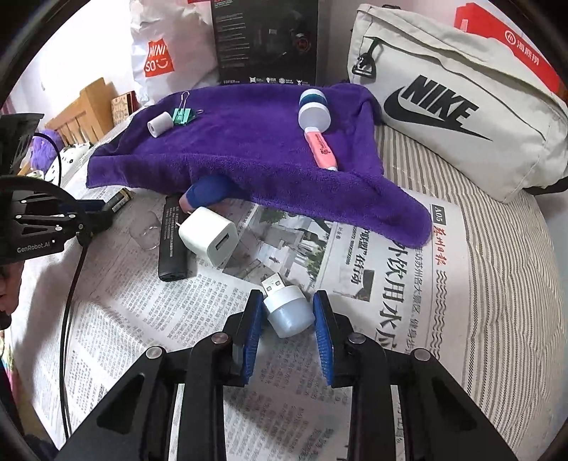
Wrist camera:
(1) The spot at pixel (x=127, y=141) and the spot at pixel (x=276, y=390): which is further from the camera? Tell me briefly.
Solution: That's the spot at pixel (x=127, y=141).
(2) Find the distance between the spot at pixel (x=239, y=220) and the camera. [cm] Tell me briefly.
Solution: Somewhere near 16.3 cm.
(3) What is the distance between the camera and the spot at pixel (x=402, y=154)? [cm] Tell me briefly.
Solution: The camera is 21.7 cm from the spot at pixel (x=402, y=154).
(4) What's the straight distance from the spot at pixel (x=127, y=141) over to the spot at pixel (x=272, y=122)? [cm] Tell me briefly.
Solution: approx 21.2 cm
